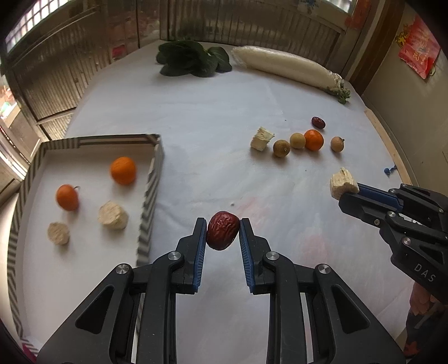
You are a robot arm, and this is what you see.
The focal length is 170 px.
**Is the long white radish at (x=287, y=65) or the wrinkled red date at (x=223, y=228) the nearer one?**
the wrinkled red date

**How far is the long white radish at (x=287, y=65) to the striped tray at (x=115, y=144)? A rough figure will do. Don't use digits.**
thirty-nine centimetres

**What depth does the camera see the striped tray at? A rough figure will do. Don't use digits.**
eighteen centimetres

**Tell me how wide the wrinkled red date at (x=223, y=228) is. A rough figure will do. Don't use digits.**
two centimetres

